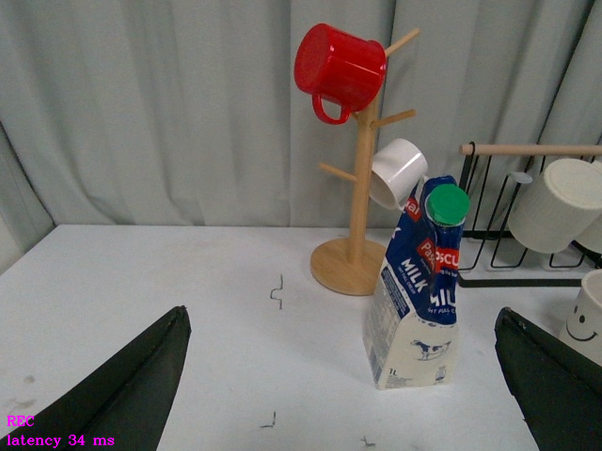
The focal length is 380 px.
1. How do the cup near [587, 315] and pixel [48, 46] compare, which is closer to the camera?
The cup near [587, 315]
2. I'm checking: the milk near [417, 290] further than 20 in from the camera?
No
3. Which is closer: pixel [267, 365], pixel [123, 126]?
Pixel [267, 365]
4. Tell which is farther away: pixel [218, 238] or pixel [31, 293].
Pixel [218, 238]
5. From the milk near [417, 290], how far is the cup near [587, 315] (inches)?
7.5 in
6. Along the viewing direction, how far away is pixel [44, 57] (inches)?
18.8 in
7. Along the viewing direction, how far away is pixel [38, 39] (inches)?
18.3 in
